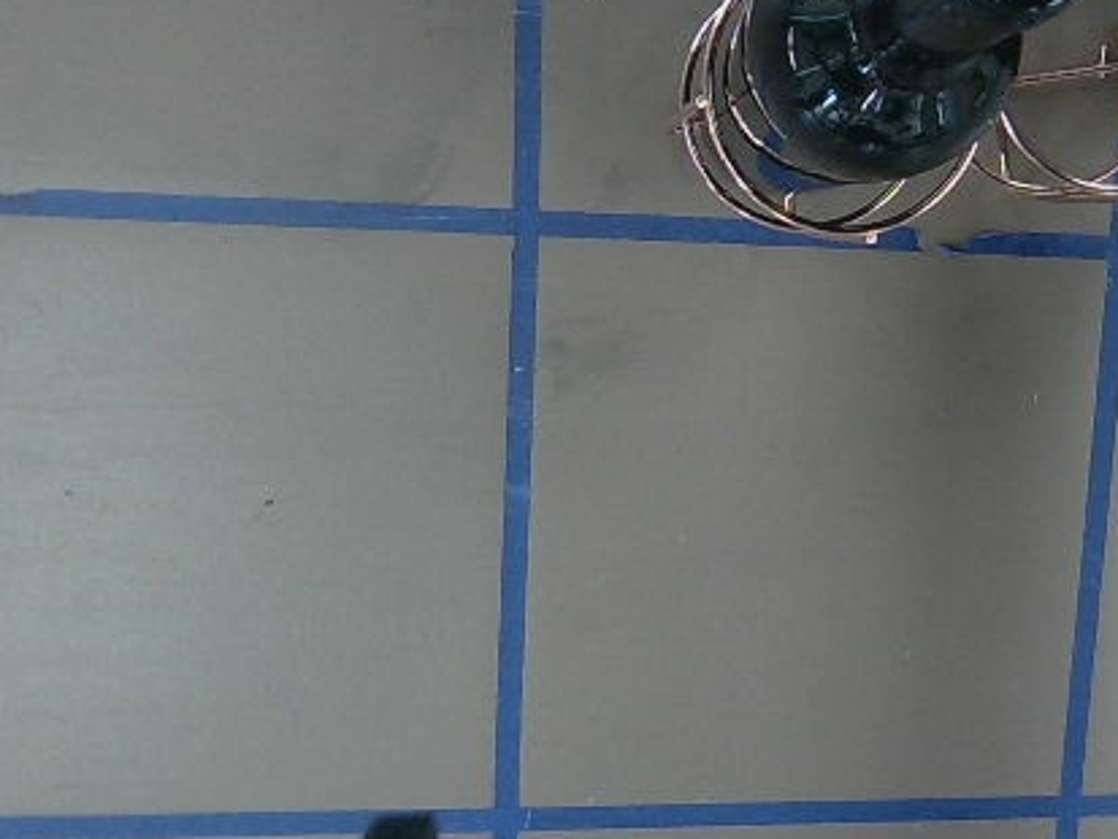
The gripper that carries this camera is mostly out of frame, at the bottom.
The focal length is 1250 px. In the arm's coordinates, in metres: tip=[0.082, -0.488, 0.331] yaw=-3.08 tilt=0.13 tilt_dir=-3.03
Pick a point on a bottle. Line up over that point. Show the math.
Bottle: at (891, 14)
Going straight down, the gripper lands at: (644, 451)
Error right in the picture ≈ 0.046 m
Error up in the picture ≈ 0.128 m
Picture right, in the arm's axes = (cos(yaw), sin(yaw)) = (cos(-3.08), sin(-3.08)) = (-0.998, -0.062)
Picture up, in the arm's axes = (-sin(yaw), cos(yaw)) = (0.062, -0.998)
Move = error right × picture right + error up × picture up = 0.046 × (-0.998, -0.062) + 0.128 × (0.062, -0.998) = (-0.038, -0.131) m
New position = tip + move = (0.082, -0.488) + (-0.038, -0.131) = (0.044, -0.619) m
Length of the move = √((-0.038)² + (-0.131)²) = 0.136 m
Lined up before the move (within 0.02 m)? 0.136 ≥ 0.02, so no
